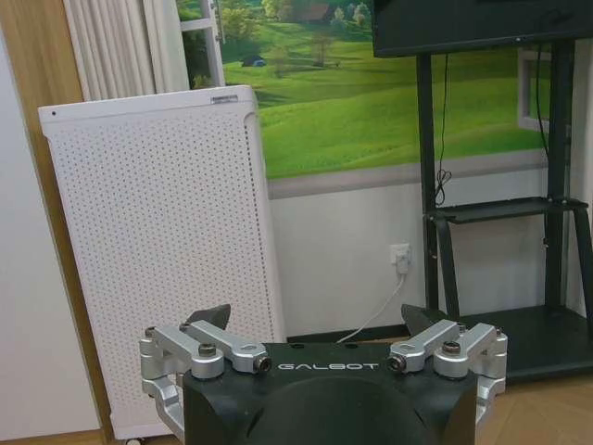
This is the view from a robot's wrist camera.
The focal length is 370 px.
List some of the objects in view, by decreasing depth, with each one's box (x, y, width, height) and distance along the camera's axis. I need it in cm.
white power plug: [390, 243, 21, 31]; 158.2 cm
black TV stand: [417, 40, 176, 343]; 137.0 cm
white curtain: [64, 0, 125, 101]; 125.4 cm
black television: [372, 0, 221, 57]; 117.1 cm
white perforated panel: [41, 87, 243, 342]; 99.7 cm

